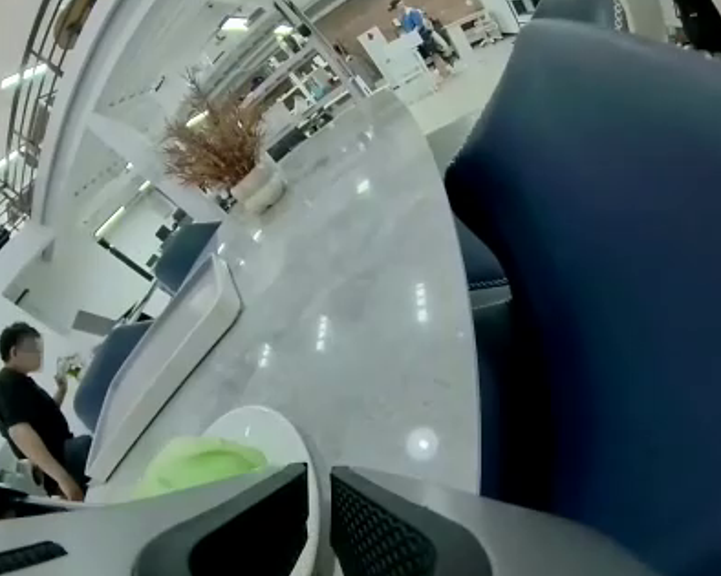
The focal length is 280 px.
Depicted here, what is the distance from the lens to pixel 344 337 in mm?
176

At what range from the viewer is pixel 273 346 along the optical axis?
0.698ft

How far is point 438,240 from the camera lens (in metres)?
0.19

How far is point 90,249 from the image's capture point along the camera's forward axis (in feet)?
12.57

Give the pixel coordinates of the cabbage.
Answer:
(198, 465)

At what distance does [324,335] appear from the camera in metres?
0.19

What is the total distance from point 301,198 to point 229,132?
18.0 cm

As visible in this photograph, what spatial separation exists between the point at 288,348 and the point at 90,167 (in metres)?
5.14

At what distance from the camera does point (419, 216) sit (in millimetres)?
218

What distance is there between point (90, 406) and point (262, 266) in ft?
1.83

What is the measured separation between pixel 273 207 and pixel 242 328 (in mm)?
314

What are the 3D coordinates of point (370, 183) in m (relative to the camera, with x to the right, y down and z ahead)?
(0.013, -0.120, 0.316)

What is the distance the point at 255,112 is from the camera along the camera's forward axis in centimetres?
45.5

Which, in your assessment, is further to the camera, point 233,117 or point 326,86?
point 326,86

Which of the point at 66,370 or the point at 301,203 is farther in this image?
the point at 66,370

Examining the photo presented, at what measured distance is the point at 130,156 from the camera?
7.032 ft

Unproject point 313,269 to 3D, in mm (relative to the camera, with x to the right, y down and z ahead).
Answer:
(-43, -18, 257)
